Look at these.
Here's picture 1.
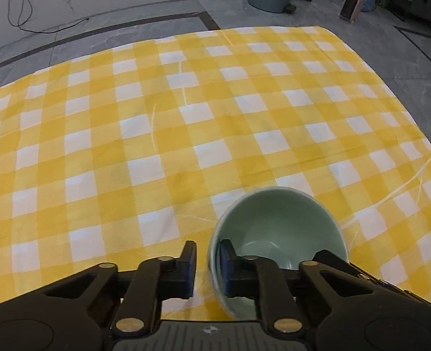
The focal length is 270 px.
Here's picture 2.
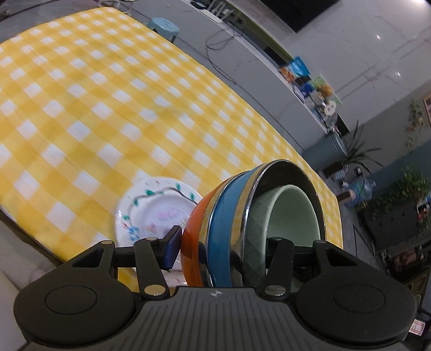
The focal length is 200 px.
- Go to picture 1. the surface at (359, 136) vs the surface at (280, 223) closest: the surface at (280, 223)
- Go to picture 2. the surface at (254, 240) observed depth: 4 inches
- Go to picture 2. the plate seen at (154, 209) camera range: 9 inches
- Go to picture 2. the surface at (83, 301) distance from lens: 2 inches
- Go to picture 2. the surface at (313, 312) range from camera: 2 inches
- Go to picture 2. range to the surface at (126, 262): 3 inches
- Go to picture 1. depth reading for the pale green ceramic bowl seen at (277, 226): 7 inches
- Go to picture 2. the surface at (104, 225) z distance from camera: 8 inches
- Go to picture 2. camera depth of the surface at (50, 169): 7 inches
